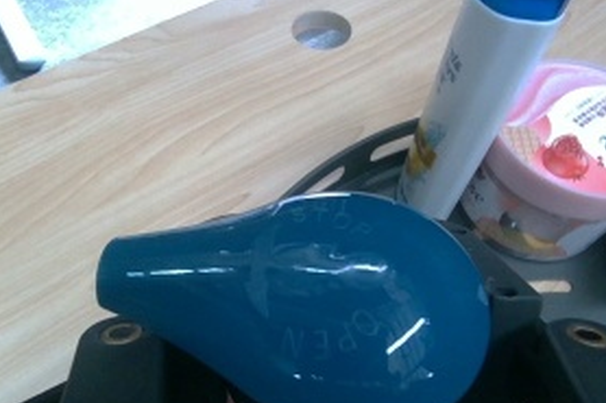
How far into the scene is the pink Dove tub, counting from the camera? Approx. 23.5 centimeters
What's the range from the camera to the glossy blue teardrop cap near (317, 292)? Approx. 7.0 centimeters
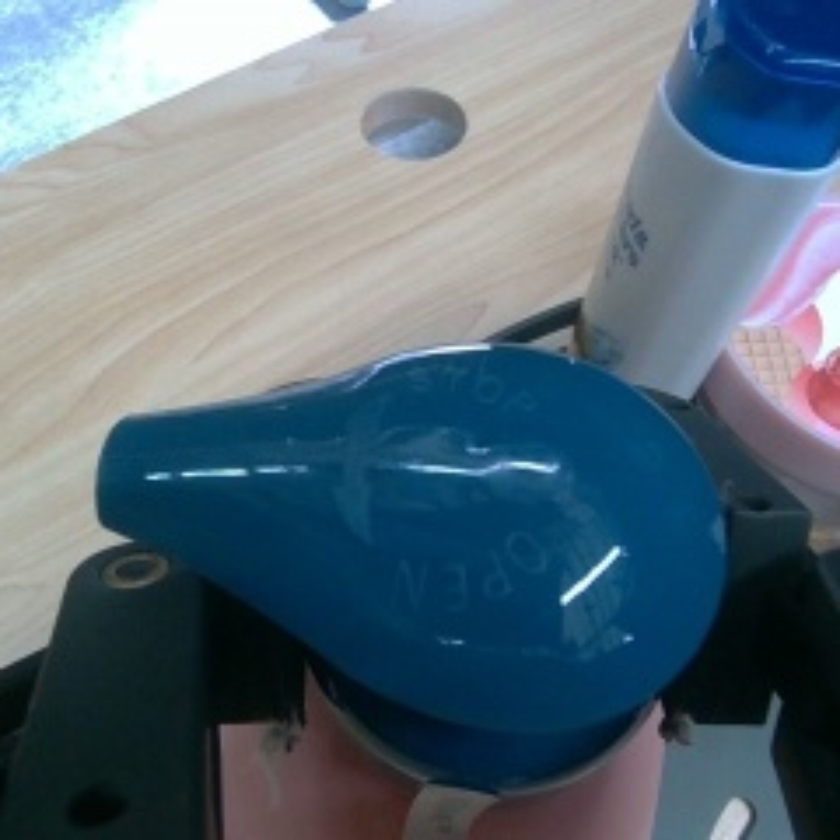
How far into the scene is the blue cap near (785, 61), counting from the camera? Approx. 12.2 centimeters
What's the range from the camera to the glossy teal-blue flip cap near (449, 502)? Approx. 7.0 centimeters
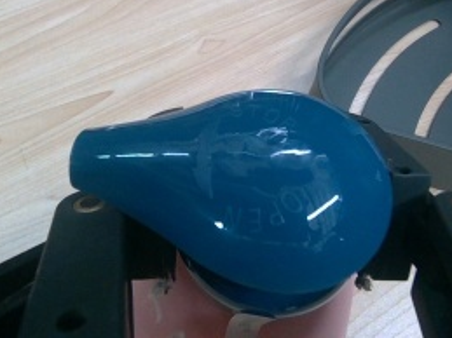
How far into the scene is the glossy blue teardrop cap, counting from the camera? Approx. 7.0 centimeters
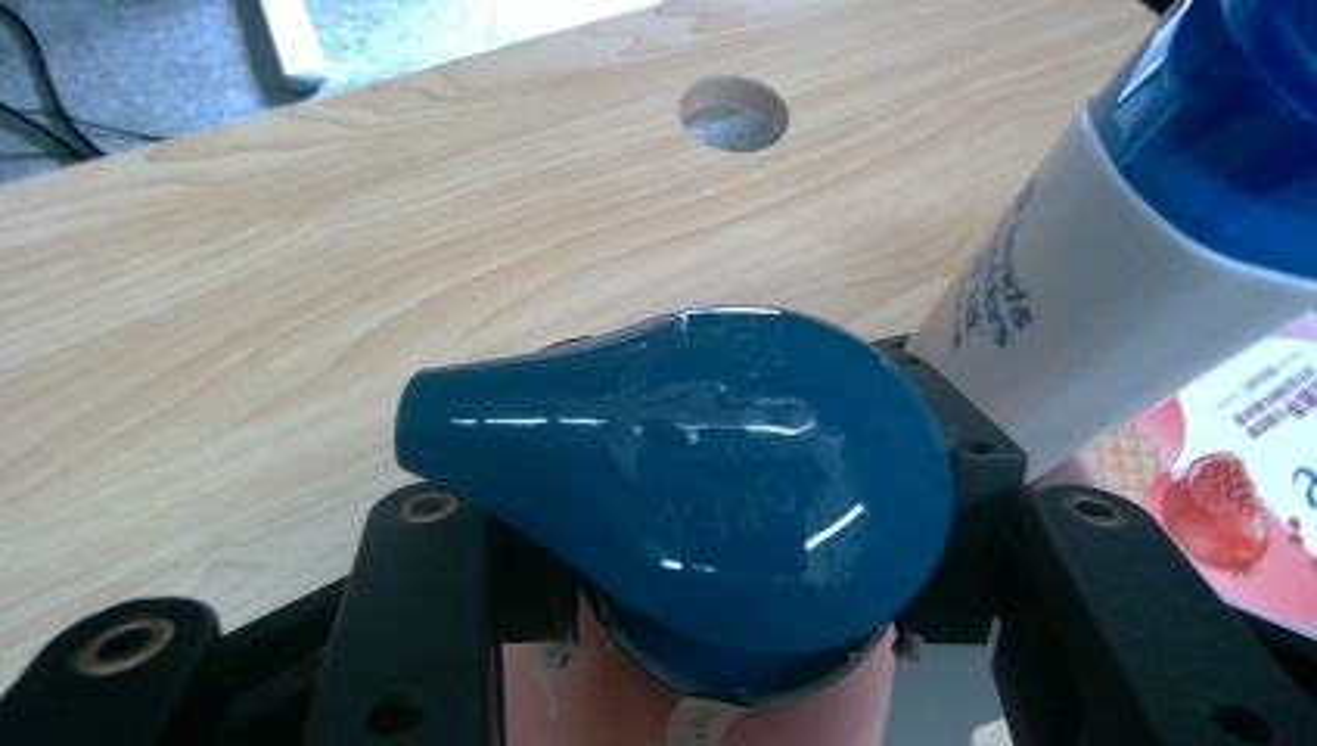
How far into the scene is the glossy teal-blue flip cap near (706, 449), counting from the camera? Approx. 7.0 centimeters
